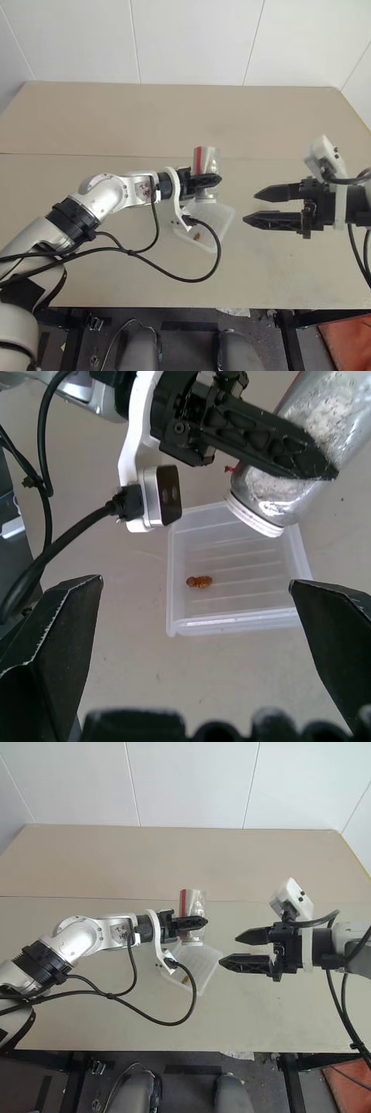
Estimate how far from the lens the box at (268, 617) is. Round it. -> 23 cm
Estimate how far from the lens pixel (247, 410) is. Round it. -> 15 cm
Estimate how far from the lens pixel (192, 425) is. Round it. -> 16 cm
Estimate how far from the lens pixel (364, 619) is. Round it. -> 7 cm
